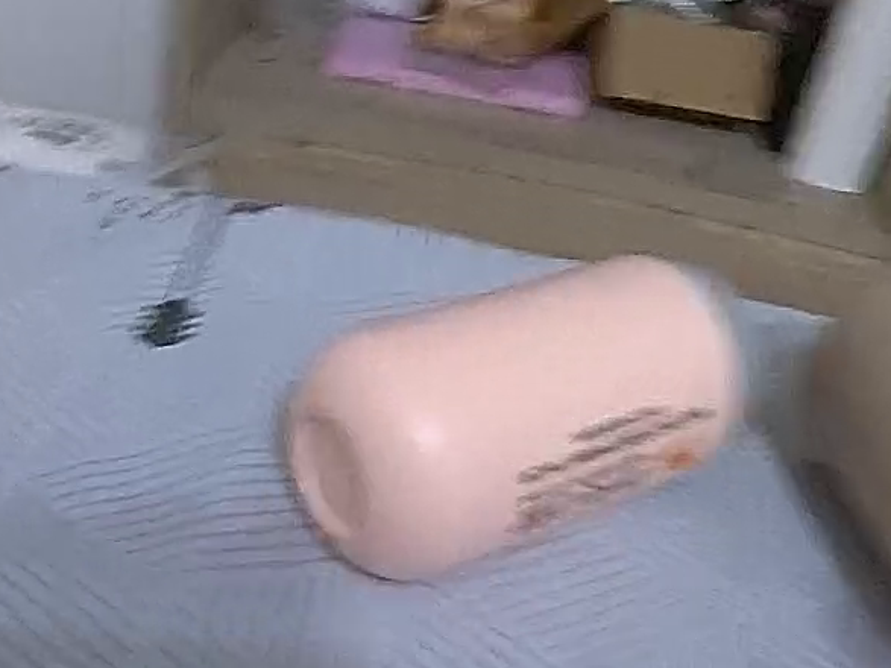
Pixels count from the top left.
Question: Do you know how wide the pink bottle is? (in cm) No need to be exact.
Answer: 6 cm.

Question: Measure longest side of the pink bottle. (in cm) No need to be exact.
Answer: 11 cm.

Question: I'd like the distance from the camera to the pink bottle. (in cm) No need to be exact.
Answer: 24 cm.

